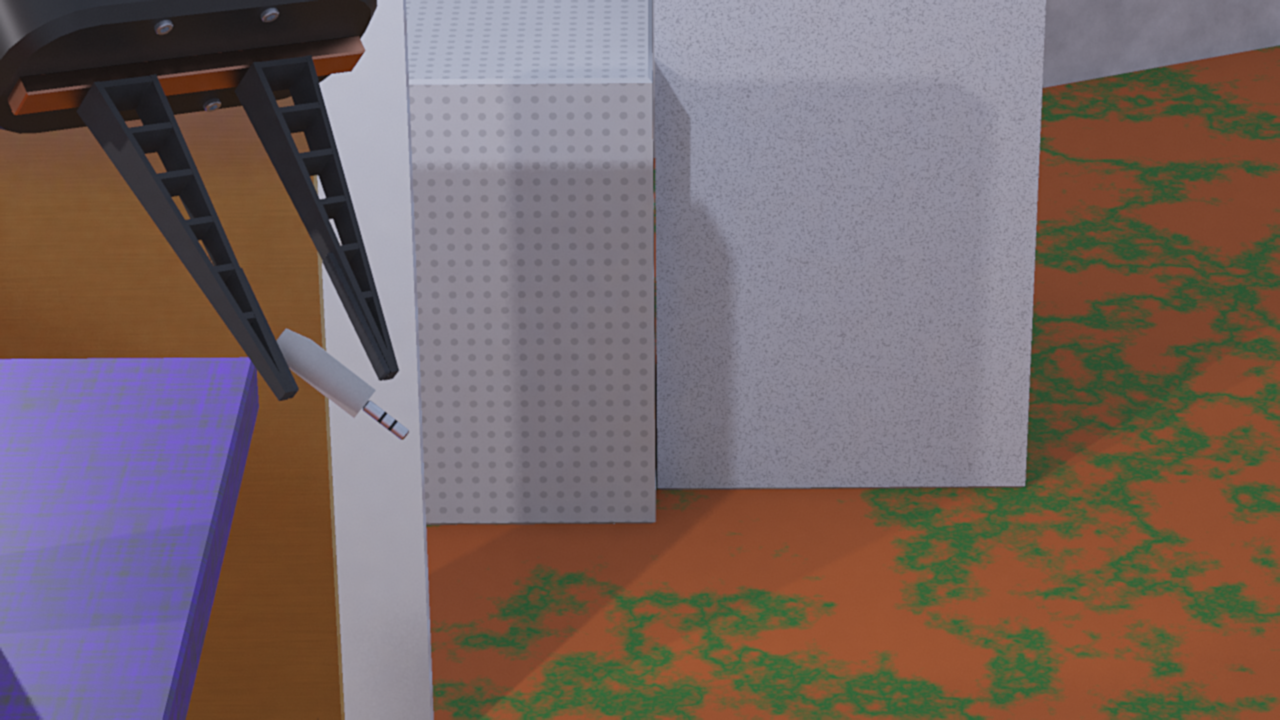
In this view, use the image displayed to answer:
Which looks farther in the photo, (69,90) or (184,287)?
(184,287)

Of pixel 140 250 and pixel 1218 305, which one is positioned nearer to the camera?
pixel 140 250

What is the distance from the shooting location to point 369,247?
2917mm

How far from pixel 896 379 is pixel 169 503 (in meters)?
2.041

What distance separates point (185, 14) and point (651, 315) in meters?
2.505

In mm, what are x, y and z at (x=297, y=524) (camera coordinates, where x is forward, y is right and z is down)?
(1998, -197, 95)

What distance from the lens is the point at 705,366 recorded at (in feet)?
11.644

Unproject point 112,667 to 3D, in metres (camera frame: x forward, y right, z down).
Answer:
(1.436, -0.218, 0.127)

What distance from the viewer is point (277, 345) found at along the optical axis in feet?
3.040

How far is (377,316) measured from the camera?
94.8 centimetres

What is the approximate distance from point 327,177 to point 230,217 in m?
0.957

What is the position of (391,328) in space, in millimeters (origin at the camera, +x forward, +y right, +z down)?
(2948, -211, -27)

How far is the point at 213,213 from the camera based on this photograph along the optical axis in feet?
3.075

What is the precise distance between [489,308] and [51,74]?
250.4 centimetres

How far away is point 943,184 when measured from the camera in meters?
3.465

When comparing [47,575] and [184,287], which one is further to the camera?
[184,287]

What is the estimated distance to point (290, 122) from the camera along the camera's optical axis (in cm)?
97.4

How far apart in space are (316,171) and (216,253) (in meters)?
0.049

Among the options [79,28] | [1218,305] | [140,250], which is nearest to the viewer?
[79,28]

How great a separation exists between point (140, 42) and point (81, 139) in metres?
0.970

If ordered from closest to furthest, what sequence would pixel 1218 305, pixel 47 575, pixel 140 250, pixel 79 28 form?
pixel 79 28 < pixel 47 575 < pixel 140 250 < pixel 1218 305

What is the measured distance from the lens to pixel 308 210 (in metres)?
0.960

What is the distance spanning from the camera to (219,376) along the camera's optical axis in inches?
66.66
